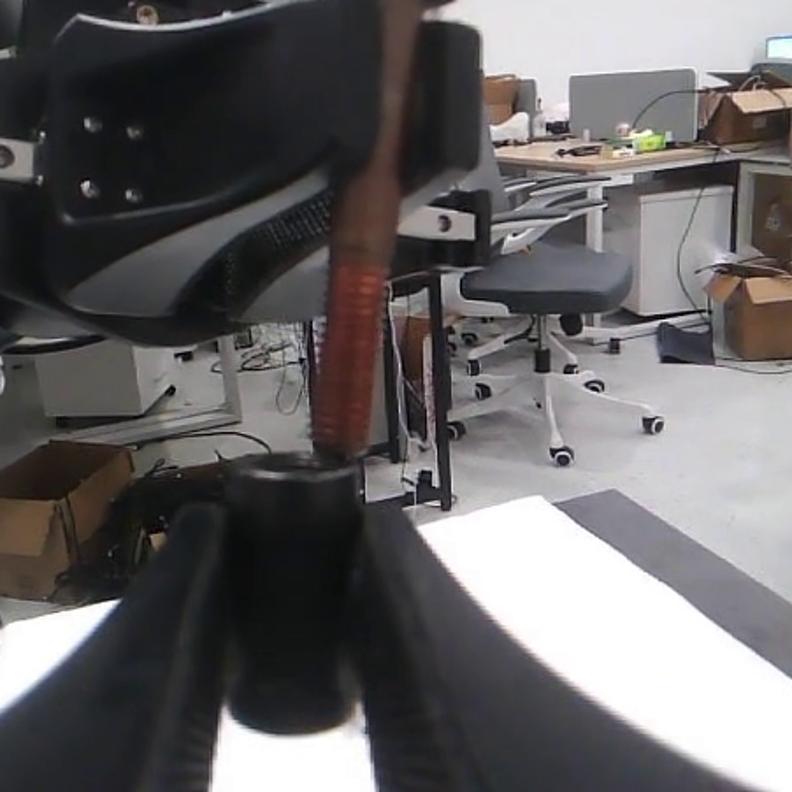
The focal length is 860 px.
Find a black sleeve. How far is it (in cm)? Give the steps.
Pixel: (290, 626)
Edge pixels: (293, 453), (293, 734)
Span in pixels = 734 − 453 = 281 px
Real span ≈ 3.4 cm
Distance from the camera = focal length × real span / span in pixels = 860 × 3.4 / 281 = 10.4 cm
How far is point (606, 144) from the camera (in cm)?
371.2
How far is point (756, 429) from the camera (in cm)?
261.5
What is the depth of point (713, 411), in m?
2.763
